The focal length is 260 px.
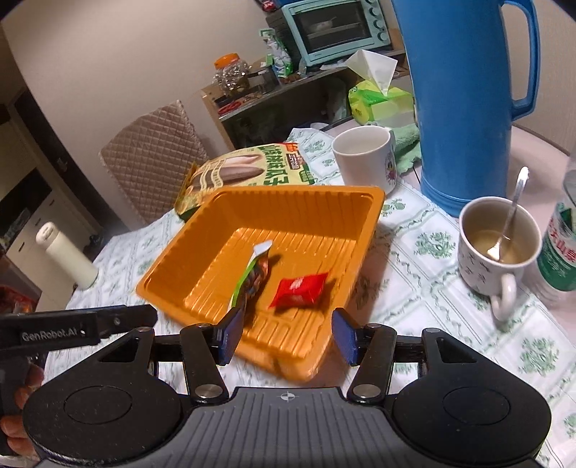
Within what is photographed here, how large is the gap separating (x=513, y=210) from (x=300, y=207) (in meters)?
0.255

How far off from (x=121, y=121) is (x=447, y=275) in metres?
1.403

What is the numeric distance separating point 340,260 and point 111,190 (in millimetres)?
1382

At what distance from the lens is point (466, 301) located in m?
0.220

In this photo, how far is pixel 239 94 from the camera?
0.978 m

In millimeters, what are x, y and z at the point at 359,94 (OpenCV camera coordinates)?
(150, -322, 482)

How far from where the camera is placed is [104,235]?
2.648 metres

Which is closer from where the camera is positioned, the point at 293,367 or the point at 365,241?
the point at 293,367

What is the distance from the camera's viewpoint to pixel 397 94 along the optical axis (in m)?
0.426

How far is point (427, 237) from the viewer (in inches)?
11.44

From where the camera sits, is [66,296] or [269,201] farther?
[66,296]

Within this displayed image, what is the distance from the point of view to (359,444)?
0.130ft

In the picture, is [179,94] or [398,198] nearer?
[398,198]

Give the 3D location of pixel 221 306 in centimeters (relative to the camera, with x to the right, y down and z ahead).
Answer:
(-8.6, 7.5, 34.0)

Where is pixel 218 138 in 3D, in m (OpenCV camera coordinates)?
(-0.352, -0.566, 1.271)

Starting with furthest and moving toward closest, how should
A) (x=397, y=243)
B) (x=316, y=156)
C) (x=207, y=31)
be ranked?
(x=207, y=31)
(x=316, y=156)
(x=397, y=243)

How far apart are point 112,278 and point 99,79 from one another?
42.29 inches

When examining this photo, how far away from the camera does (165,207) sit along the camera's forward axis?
1.133 m

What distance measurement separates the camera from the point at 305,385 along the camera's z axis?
233 mm

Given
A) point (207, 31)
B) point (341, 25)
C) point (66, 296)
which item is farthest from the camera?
point (66, 296)

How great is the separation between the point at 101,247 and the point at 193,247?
2.838m

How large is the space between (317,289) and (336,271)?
4.9 centimetres

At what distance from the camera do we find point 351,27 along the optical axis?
0.845m
